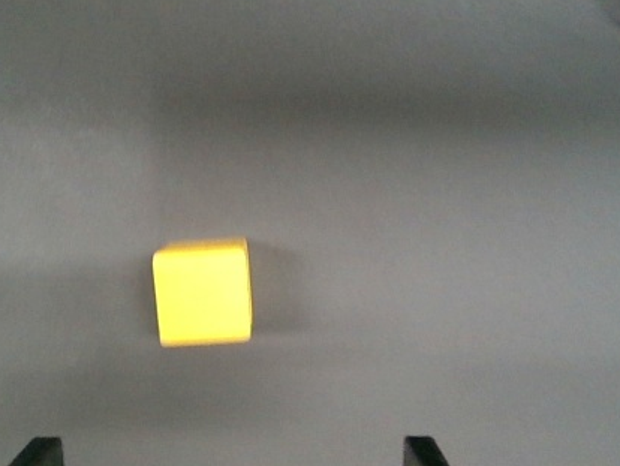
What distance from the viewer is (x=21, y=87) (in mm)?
336

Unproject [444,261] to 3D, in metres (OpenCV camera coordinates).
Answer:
(0.083, 0.018, 0.371)

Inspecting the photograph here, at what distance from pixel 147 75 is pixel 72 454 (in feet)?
0.81

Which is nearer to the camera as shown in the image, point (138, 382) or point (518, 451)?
point (138, 382)

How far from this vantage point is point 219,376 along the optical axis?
0.36m

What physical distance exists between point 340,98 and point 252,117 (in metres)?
0.06

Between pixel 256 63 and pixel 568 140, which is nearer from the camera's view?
pixel 256 63

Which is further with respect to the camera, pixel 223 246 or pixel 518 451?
pixel 518 451

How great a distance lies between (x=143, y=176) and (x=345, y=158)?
12.4 cm

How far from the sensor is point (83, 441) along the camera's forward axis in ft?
1.18

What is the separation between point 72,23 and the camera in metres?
0.34

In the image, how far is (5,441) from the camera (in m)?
0.35

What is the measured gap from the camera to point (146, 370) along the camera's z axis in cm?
36.0

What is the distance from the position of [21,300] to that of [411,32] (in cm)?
29.0

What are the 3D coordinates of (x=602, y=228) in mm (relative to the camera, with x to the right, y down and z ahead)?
(183, -3, 379)

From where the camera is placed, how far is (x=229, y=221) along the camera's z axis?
356mm

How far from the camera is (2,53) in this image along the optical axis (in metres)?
0.33

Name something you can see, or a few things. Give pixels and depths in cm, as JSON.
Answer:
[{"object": "block", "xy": [204, 289], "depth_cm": 30.6}]
